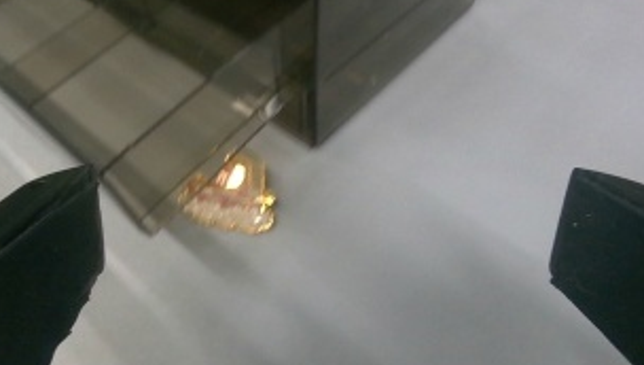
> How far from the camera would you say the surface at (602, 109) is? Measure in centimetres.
21 centimetres
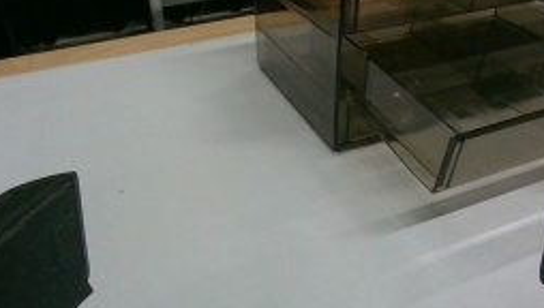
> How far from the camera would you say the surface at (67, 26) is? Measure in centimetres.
159 centimetres
